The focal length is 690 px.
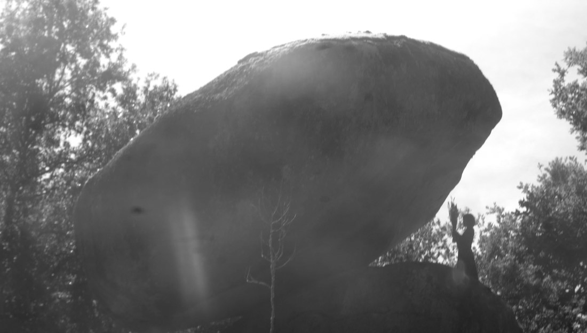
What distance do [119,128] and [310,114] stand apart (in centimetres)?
1200

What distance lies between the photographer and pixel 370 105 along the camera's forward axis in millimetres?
13883

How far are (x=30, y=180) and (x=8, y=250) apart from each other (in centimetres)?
267

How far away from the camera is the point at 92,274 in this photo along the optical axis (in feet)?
48.9

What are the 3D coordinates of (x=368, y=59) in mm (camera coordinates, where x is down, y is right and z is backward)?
(-2178, 1522, -13992)

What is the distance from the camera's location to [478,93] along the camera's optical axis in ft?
50.2

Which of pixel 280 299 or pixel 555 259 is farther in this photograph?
pixel 555 259

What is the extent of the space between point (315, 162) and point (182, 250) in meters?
3.20

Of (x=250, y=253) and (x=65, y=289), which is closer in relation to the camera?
(x=250, y=253)

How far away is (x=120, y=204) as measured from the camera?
45.4 ft

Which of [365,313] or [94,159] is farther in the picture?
[94,159]

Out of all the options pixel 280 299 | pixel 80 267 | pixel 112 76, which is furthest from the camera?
pixel 112 76

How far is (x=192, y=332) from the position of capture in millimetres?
19297

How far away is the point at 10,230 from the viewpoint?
67.9ft

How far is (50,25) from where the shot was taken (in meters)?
23.3

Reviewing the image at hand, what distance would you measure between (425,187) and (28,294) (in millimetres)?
11794

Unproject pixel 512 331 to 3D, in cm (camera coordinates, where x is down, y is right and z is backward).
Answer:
(356, 472, -1489)

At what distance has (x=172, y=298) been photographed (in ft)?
47.5

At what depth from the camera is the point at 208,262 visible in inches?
556

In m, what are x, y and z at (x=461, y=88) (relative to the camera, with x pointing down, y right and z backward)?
(-1.69, 3.64, -14.93)

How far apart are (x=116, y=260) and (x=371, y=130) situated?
5.86 m

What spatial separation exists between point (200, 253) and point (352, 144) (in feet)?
12.4

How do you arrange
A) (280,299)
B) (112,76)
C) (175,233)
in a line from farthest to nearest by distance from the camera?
(112,76)
(280,299)
(175,233)
